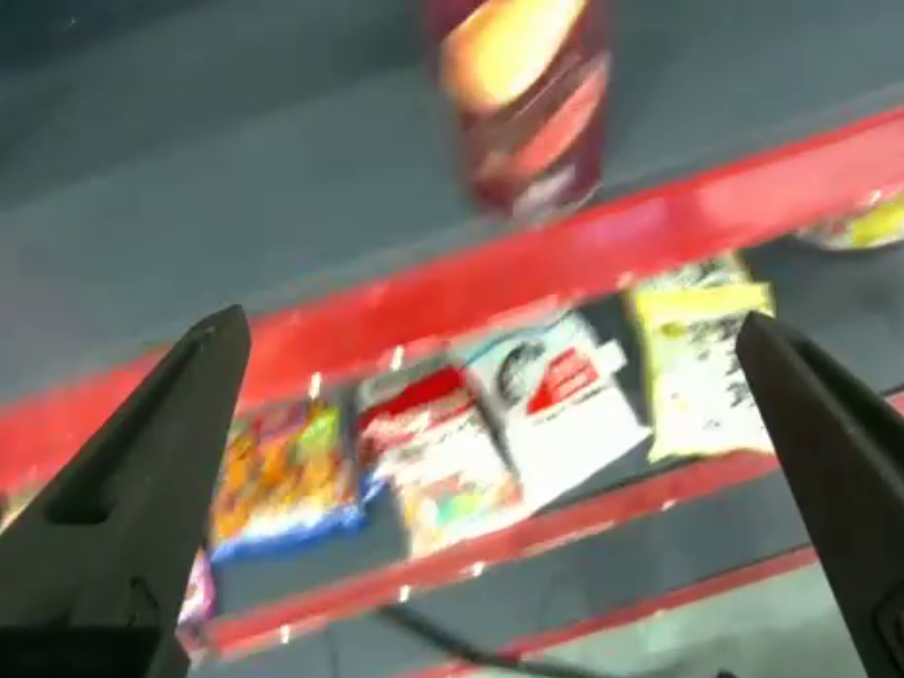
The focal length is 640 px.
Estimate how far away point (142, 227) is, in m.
0.33
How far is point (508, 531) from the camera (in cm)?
63.0
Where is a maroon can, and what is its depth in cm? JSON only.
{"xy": [521, 47], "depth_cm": 20.5}
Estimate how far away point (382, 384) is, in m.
0.71
